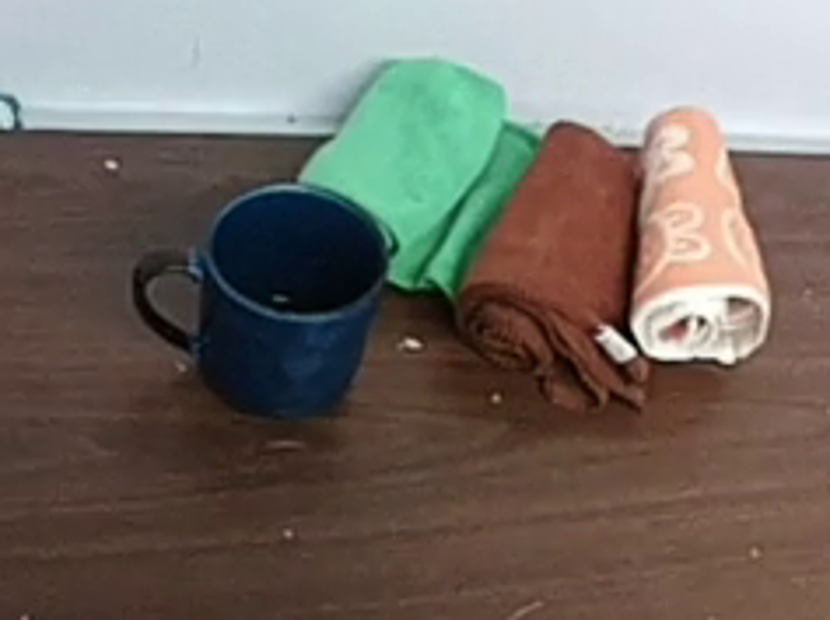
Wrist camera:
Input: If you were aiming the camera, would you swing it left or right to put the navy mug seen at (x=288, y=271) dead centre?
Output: left
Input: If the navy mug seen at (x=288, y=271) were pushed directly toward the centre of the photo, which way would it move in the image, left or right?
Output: right
